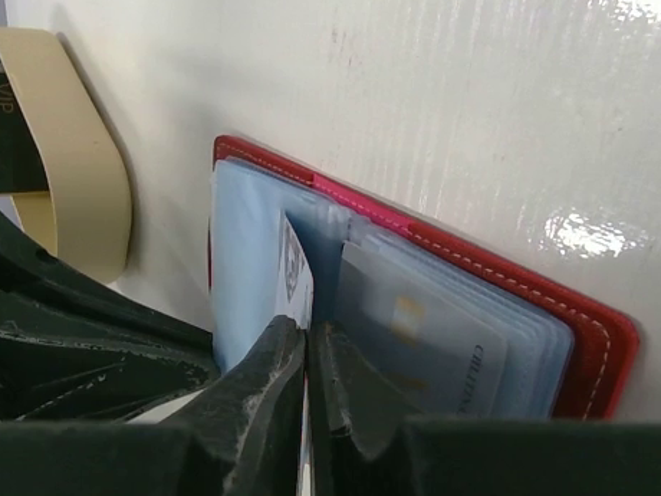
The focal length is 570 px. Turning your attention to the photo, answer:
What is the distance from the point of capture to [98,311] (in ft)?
0.709

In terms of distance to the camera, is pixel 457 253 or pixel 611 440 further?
pixel 457 253

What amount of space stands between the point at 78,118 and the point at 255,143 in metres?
0.162

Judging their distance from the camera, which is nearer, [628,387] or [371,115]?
[628,387]

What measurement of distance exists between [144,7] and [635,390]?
243mm

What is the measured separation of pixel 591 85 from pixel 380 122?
0.056 meters

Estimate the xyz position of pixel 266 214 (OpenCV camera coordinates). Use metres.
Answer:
(-0.020, -0.010, 0.178)

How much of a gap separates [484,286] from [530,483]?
0.094 metres

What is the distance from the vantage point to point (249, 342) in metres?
0.204

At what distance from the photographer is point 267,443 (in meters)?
0.067

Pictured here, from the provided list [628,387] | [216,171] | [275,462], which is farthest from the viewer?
[216,171]

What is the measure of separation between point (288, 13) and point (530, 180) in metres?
0.094

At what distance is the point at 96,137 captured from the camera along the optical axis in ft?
0.988

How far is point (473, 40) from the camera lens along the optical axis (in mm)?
120

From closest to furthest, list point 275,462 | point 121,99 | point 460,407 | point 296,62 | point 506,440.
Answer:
point 506,440 < point 275,462 < point 460,407 < point 296,62 < point 121,99

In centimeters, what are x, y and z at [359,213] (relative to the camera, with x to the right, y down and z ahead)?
(0.8, -0.9, 15.2)

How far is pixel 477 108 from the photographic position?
122 millimetres

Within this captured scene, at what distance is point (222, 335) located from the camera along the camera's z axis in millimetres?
222

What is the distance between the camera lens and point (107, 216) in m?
0.295

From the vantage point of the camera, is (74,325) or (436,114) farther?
(74,325)

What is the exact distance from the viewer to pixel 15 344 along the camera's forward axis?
7.66 inches

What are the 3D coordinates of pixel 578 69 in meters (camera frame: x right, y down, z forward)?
(0.045, -0.033, 0.104)

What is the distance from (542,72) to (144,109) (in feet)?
0.689
